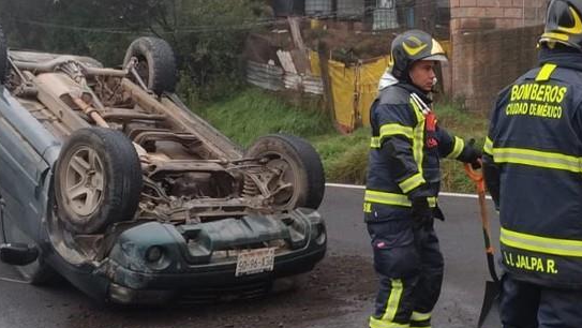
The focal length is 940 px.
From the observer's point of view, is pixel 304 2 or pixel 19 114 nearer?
pixel 19 114

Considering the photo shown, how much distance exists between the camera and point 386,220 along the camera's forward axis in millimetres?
4773

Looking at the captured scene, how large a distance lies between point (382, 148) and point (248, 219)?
5.74 feet

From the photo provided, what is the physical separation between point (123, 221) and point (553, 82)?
3.29m

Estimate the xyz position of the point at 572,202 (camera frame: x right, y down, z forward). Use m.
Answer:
(1.00, 0.14, 3.28)

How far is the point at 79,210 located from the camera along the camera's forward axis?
6080mm

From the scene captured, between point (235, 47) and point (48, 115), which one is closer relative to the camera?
point (48, 115)

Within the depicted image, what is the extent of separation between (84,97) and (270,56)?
50.9 ft

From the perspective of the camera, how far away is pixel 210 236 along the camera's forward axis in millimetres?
5933

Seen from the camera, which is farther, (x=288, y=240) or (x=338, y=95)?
(x=338, y=95)

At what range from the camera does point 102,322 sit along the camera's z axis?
20.2 ft

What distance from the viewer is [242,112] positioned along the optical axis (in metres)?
22.1

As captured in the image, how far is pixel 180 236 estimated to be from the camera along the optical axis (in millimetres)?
5844

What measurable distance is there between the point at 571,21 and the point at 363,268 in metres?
4.32

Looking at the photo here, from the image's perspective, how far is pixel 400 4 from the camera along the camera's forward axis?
2486cm

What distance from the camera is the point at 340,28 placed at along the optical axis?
77.8 feet

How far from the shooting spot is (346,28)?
23785mm

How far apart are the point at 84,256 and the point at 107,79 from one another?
2363 millimetres

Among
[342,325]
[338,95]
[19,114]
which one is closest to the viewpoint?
[342,325]

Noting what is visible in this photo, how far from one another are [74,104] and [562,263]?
4841mm

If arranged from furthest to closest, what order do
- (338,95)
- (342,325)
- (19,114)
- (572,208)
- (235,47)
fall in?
(235,47)
(338,95)
(19,114)
(342,325)
(572,208)

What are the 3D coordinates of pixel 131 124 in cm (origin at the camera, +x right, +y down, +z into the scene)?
(-122, -30, 731)

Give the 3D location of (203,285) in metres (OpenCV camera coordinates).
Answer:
(-0.54, 0.76, 5.93)
